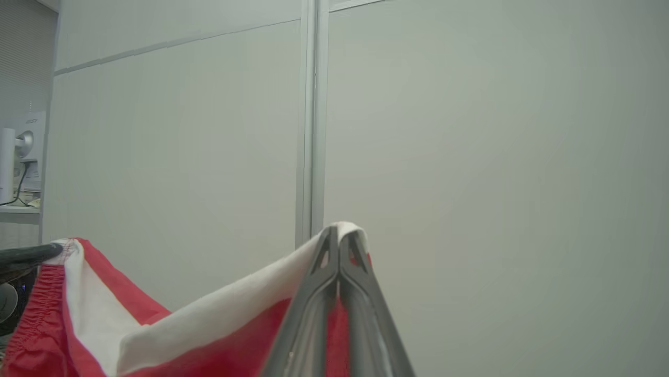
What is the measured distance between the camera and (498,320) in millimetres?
490

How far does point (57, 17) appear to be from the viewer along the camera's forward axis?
918 mm

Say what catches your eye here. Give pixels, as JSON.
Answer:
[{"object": "garment", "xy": [208, 314]}]

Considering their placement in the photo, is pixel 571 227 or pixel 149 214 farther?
pixel 149 214

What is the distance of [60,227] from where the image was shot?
847mm

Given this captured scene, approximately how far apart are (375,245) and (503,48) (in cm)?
48.3

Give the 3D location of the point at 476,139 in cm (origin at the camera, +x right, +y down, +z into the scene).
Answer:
(28.7, -14.2, 52.1)

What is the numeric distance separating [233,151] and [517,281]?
71.0 cm

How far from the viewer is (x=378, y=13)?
594mm

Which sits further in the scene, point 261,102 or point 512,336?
point 261,102

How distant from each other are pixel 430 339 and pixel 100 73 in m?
1.258

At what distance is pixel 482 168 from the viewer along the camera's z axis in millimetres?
515

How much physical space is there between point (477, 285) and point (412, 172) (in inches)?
10.28

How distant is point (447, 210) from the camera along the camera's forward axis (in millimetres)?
530

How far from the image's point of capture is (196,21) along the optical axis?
0.731 m

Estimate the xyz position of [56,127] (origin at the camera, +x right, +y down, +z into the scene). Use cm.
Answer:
(-99.7, -29.1, 87.9)

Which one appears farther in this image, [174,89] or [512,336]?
[174,89]

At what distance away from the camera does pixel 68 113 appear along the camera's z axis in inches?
34.09
